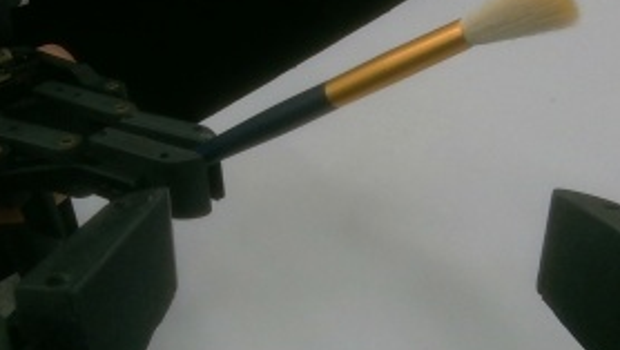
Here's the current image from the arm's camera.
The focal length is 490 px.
**Question:** Depth-wise, which is further back, pixel (132, 134) or pixel (618, 12)?
A) pixel (132, 134)
B) pixel (618, 12)
**Answer:** B

**Question:** Depth-wise, which is further back, pixel (273, 92) or pixel (462, 83)?
A) pixel (462, 83)
B) pixel (273, 92)
**Answer:** B

**Question:** Depth-wise, which is further back, pixel (63, 137) or pixel (371, 132)?
A) pixel (63, 137)
B) pixel (371, 132)
**Answer:** B

